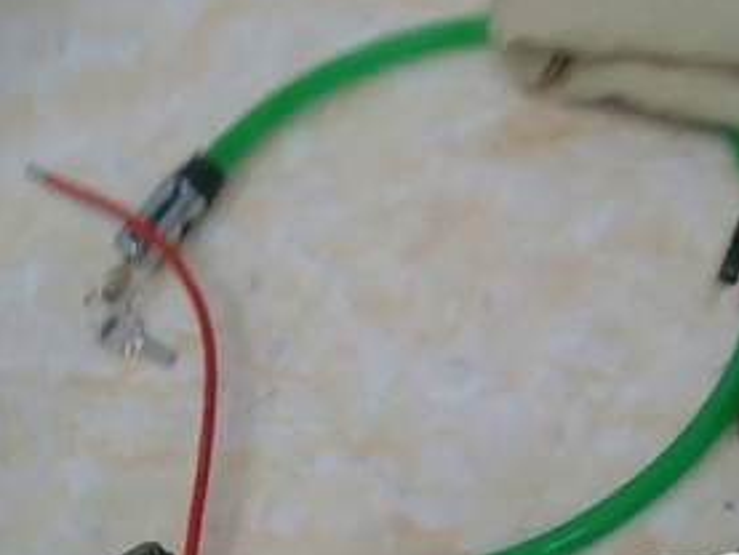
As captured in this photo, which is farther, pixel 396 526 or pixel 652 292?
pixel 652 292

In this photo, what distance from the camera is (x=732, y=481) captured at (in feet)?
1.180

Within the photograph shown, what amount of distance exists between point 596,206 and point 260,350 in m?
0.155

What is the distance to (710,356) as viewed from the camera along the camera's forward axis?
39.1 cm

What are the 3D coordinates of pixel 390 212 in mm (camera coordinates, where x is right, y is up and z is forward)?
(11, 28, 476)

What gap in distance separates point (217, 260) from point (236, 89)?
0.105 metres

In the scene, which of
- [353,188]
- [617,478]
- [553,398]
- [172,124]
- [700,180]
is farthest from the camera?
[172,124]

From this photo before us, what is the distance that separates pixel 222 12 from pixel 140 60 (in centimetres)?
5.0

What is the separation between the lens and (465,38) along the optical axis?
1.702 feet

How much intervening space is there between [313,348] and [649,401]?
142 mm

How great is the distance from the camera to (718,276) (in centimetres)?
41.0

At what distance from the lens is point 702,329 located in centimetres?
40.0

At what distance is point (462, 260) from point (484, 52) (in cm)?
12.2

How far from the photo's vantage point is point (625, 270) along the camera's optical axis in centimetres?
42.4

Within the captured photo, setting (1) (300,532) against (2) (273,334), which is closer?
(1) (300,532)

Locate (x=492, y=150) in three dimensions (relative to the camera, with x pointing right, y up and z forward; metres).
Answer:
(0.056, 0.056, 0.480)

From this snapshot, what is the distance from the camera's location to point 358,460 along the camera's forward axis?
0.407 metres

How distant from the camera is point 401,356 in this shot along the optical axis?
43.0 cm

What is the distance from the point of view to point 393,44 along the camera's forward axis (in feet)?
1.718

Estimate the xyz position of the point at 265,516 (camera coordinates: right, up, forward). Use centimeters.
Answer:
(-4.0, -9.2, 40.4)

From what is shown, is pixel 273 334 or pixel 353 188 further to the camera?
pixel 353 188

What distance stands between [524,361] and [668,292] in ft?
0.213

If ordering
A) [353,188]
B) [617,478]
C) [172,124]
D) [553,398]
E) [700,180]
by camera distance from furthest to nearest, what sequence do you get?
[172,124] > [353,188] > [700,180] > [553,398] > [617,478]
